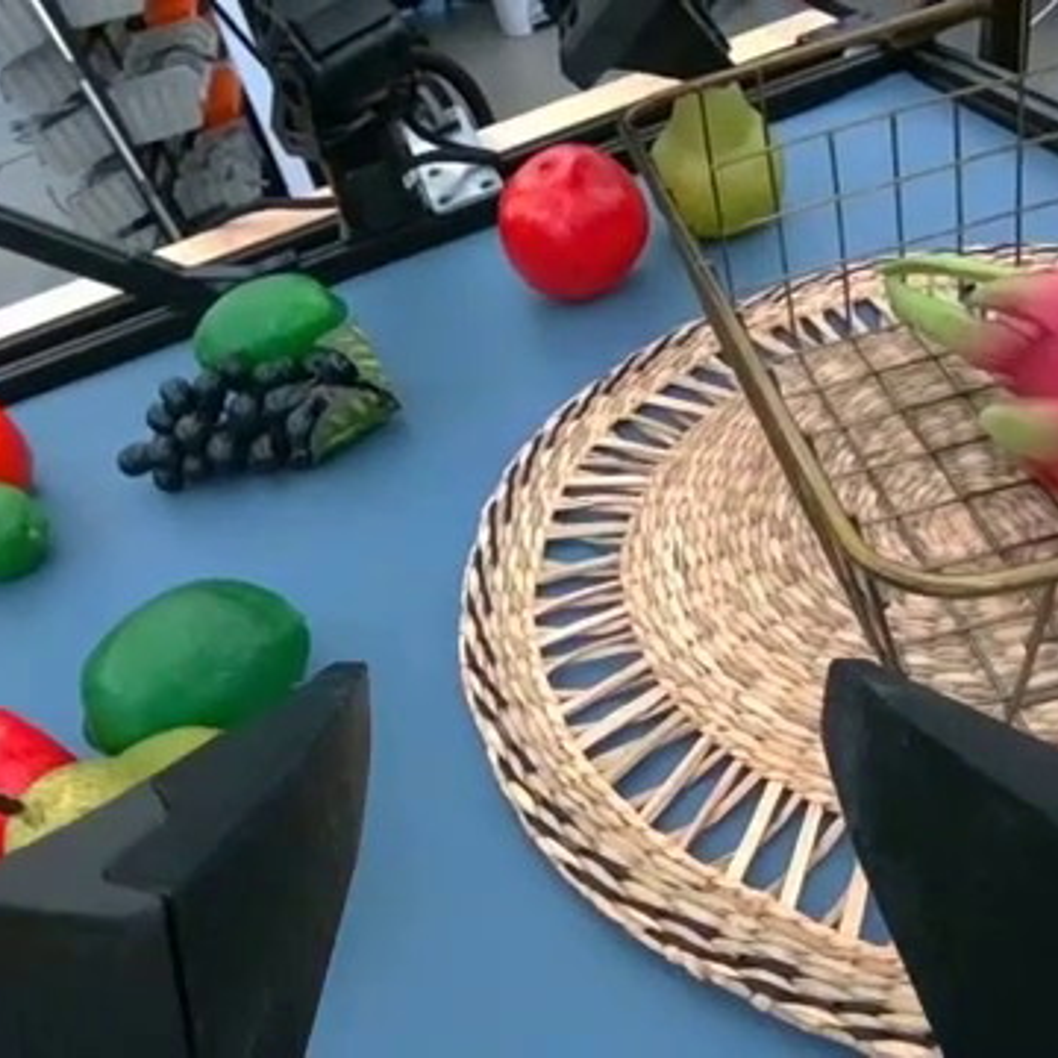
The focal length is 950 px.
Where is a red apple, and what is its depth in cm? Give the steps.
Location: (574, 216)
Endpoints: (520, 170), (624, 274)
Apparent size = sqrt((624 - 520)**2 + (274 - 170)**2) = 147 px
Real size ~ 7.6 cm
Distance = focal length * real size / apparent size = 950 * 7.6 / 147 = 49.1 cm
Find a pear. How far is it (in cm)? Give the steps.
Location: (83, 783)
Endpoints: (6, 823), (196, 729)
Apparent size = sqrt((196 - 6)**2 + (823 - 729)**2) = 212 px
Real size ~ 5.9 cm
Distance = focal length * real size / apparent size = 950 * 5.9 / 212 = 26.4 cm
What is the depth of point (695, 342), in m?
0.461
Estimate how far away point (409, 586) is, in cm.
39.9
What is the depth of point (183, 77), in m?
2.486
